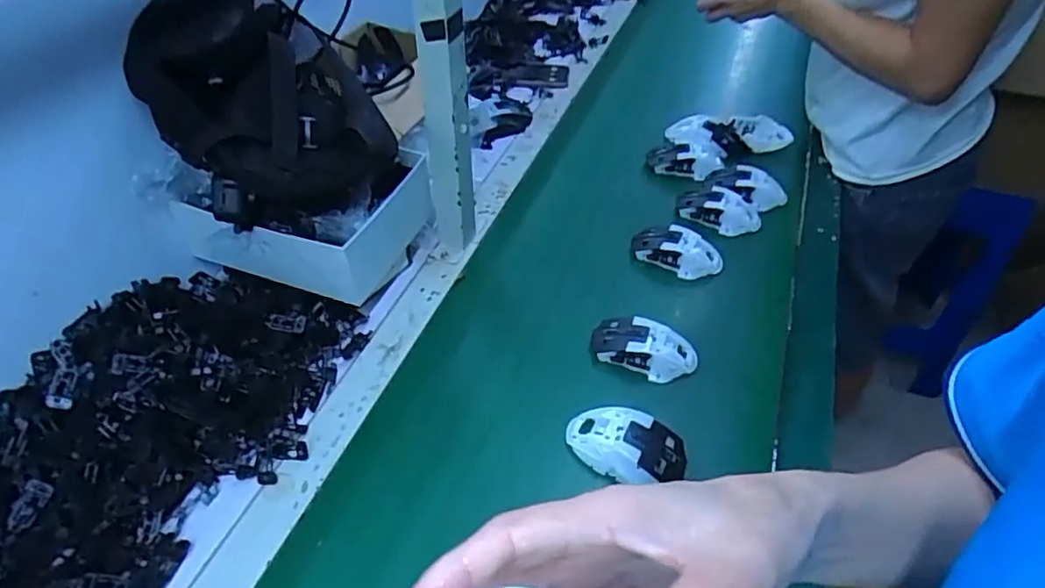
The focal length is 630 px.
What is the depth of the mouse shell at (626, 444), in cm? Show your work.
Edge pixels: (566, 443), (684, 444)
True size ≈ 11.4 cm
Apparent size = √((684 - 566)² + (444 - 443)²) = 118 px
Distance from the camera = focal length × true size / apparent size = 630 × 11.4 / 118 = 60.9 cm
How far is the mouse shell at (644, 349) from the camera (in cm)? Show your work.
Edge pixels: (595, 328), (696, 368)
True size ≈ 12.0 cm
Apparent size = √((696 - 595)² + (368 - 328)²) = 109 px
Distance from the camera = focal length × true size / apparent size = 630 × 12.0 / 109 = 69.4 cm
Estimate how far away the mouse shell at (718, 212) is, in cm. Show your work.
Edge pixels: (681, 195), (760, 229)
True size ≈ 11.6 cm
Apparent size = √((760 - 681)² + (229 - 195)²) = 86 px
Distance from the camera = focal length × true size / apparent size = 630 × 11.6 / 86 = 85.0 cm
